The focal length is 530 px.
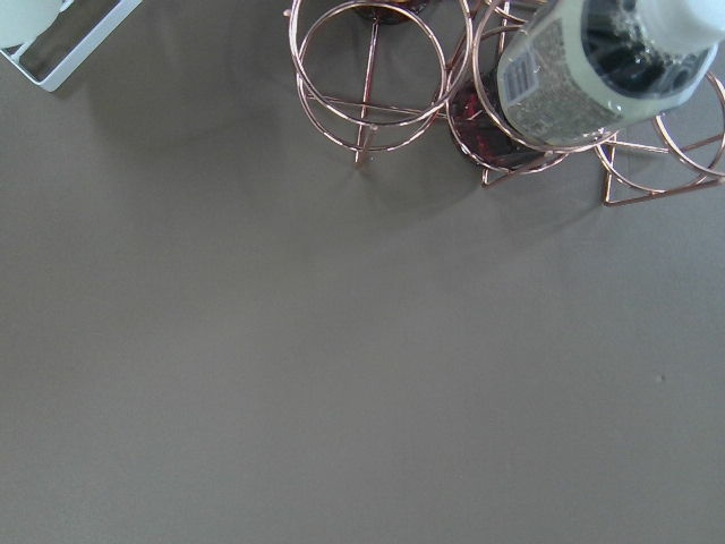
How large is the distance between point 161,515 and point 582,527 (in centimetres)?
29.6

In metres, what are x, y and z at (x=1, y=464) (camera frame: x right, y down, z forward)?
(-0.243, 0.127, 0.352)

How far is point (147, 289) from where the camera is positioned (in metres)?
0.357

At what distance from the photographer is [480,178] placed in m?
0.370

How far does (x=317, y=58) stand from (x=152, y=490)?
31.6 centimetres

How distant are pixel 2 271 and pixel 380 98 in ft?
0.920

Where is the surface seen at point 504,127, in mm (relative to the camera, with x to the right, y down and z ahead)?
(68, -71, 253)

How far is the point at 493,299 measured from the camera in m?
0.371

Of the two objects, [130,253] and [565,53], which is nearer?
[565,53]

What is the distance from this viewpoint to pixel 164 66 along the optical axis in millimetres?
356

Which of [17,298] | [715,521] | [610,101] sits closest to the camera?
[610,101]

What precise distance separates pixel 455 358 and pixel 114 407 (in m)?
0.236

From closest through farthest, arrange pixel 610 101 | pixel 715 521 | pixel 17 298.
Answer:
pixel 610 101 < pixel 17 298 < pixel 715 521

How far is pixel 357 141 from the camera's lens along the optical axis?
364mm

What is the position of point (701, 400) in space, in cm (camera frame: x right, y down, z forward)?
(24.6, 9.1, 38.1)

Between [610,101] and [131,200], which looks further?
[131,200]

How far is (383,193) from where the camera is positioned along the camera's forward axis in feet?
1.200

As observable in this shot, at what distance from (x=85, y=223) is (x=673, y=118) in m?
0.418

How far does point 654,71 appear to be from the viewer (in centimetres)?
18.1

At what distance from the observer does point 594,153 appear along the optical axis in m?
0.375

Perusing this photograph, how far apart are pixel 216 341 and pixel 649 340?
0.306 metres

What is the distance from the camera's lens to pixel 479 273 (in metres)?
0.371

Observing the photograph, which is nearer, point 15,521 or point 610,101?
point 610,101
